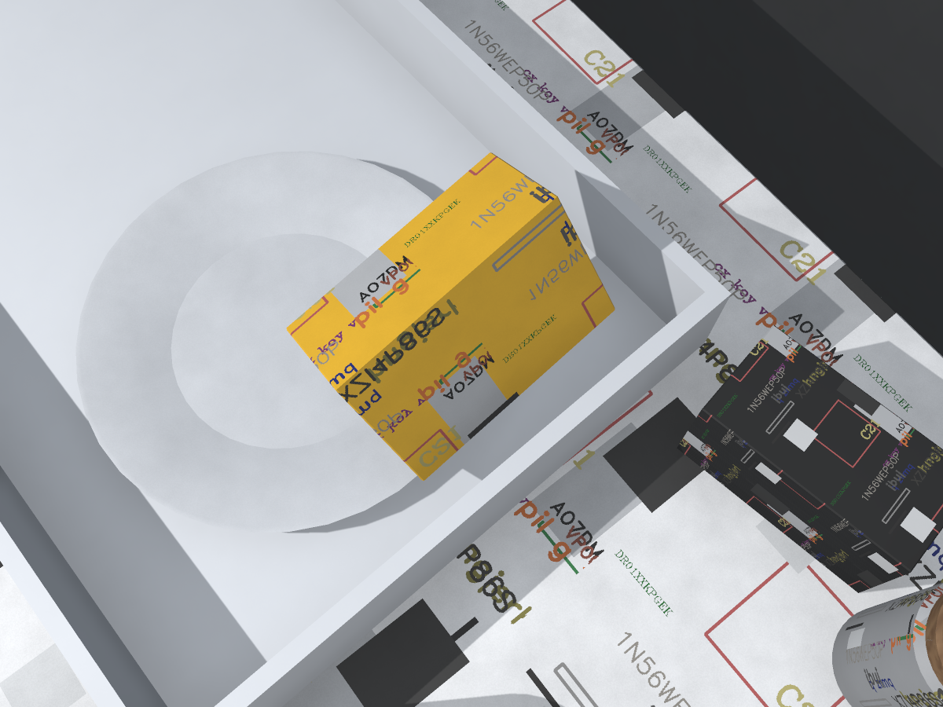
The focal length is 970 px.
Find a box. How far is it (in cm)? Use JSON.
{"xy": [456, 313], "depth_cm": 50.6}
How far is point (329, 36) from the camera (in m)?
0.721
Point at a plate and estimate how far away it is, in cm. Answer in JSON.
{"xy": [225, 349], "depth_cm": 62.5}
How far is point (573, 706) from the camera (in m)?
0.549
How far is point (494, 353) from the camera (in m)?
0.537
